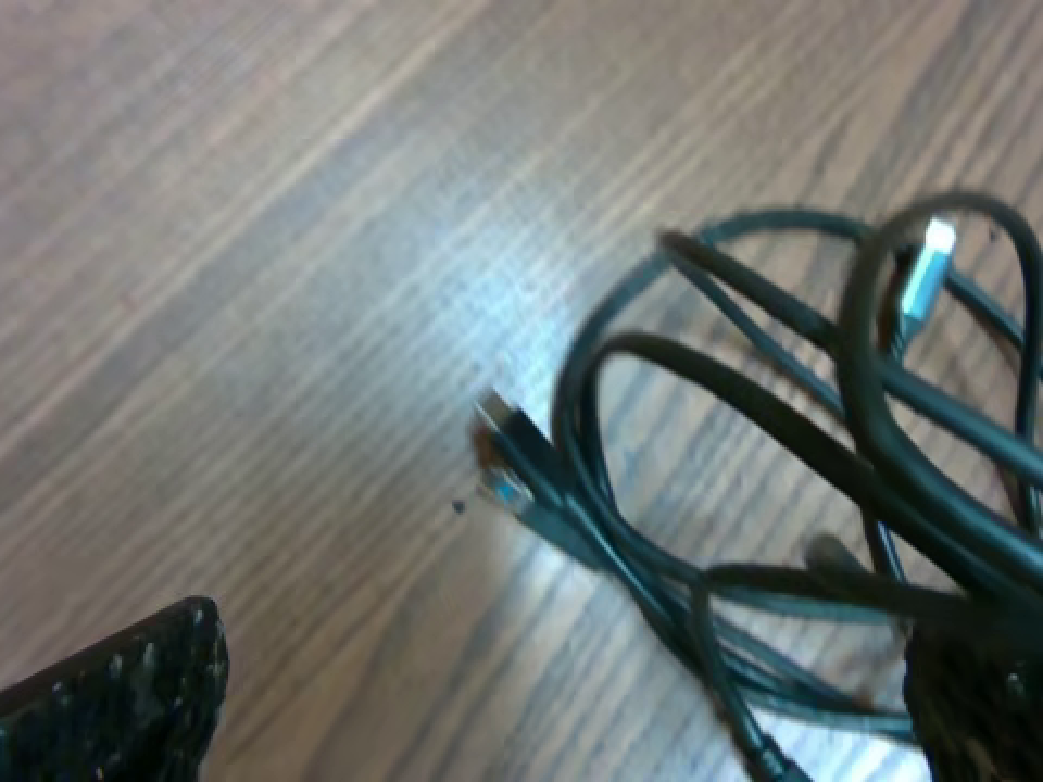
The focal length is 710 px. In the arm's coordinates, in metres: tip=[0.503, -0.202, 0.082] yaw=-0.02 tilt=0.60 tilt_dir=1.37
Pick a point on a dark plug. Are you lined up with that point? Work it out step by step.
Dark plug: at (509, 452)
Where the gripper would land if it went straight down: (529, 567)
Offset right in the picture ≈ -0.007 m
Offset up in the picture ≈ 0.029 m
Picture right, in the arm's axes = (cos(yaw), sin(yaw)) = (cos(-0.02), sin(-0.02)) = (1.000, -0.020)
Picture up, in the arm's axes = (-sin(yaw), cos(yaw)) = (0.020, 1.000)
Move = offset right * picture right + offset up * picture up = -0.007 * (1.000, -0.020) + 0.029 * (0.020, 1.000) = (-0.006, 0.029) m
New position = tip + move = (0.503, -0.202) + (-0.006, 0.029) = (0.497, -0.173) m
Length of the move = sqrt((-0.006)^2 + 0.029^2) = 0.030 m
Lined up (within 0.02 m)? 0.030 >= 0.02, so no
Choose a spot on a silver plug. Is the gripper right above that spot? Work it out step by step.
Silver plug: at (928, 270)
Where the gripper would land if it went straight down: (529, 567)
Offset right in the picture ≈ 0.110 m
Offset up in the picture ≈ 0.083 m
Picture right, in the arm's axes = (cos(yaw), sin(yaw)) = (cos(-0.02), sin(-0.02)) = (1.000, -0.020)
Picture up, in the arm's axes = (-sin(yaw), cos(yaw)) = (0.020, 1.000)
Move = offset right * picture right + offset up * picture up = 0.110 * (1.000, -0.020) + 0.083 * (0.020, 1.000) = (0.112, 0.081) m
New position = tip + move = (0.503, -0.202) + (0.112, 0.081) = (0.615, -0.121) m
Length of the move = sqrt(0.112^2 + 0.081^2) = 0.138 m
Lined up (within 0.02 m)? 0.138 >= 0.02, so no
